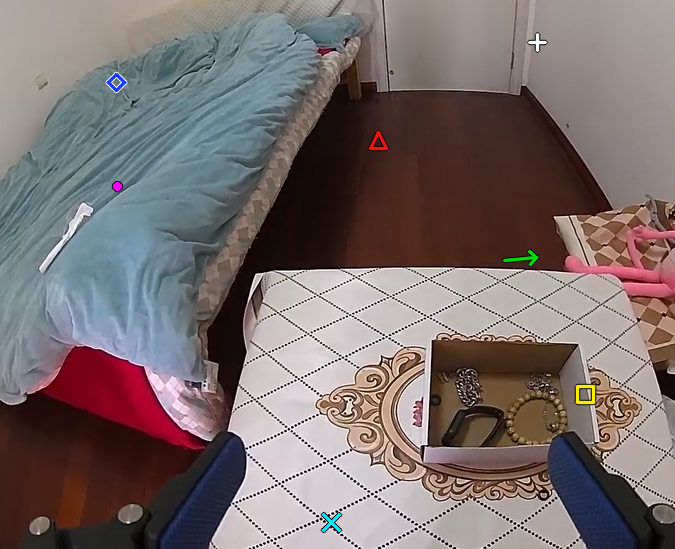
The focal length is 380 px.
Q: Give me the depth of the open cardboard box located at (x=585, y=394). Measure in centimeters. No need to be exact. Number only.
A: 31
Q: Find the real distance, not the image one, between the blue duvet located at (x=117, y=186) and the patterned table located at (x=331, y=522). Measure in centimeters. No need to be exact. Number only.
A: 80
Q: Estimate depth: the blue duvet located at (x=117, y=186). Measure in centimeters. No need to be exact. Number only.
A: 75
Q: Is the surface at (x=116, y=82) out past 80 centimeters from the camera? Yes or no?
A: Yes
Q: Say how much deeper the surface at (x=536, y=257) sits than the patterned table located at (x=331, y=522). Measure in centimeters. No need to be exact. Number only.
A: 79
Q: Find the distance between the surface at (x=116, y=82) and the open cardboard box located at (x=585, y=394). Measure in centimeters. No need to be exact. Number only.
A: 221
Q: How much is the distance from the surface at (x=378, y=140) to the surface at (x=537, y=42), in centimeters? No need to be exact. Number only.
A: 119
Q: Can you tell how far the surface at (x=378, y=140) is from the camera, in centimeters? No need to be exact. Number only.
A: 179
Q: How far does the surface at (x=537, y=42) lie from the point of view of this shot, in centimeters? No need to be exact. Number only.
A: 168
